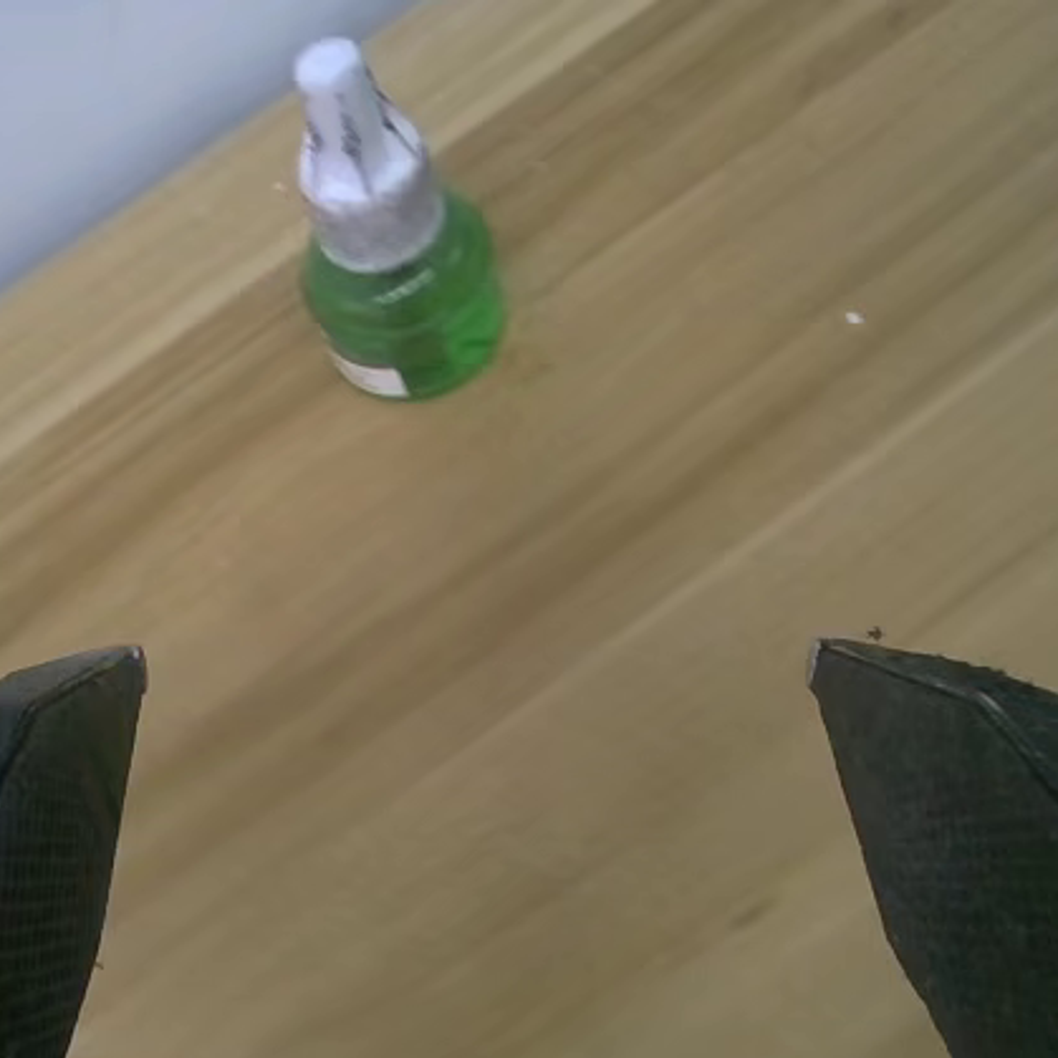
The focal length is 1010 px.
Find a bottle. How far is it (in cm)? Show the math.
Location: (397, 276)
Edge pixels: (314, 230), (466, 201)
Span in pixels = √((466 - 314)² + (230 - 201)²) = 155 px
Actual span ≈ 3.4 cm
Depth = focal length × actual span / span in pixels = 1010 × 3.4 / 155 = 22.2 cm
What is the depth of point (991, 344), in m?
0.215
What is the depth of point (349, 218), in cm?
21.1
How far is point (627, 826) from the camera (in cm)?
19.6
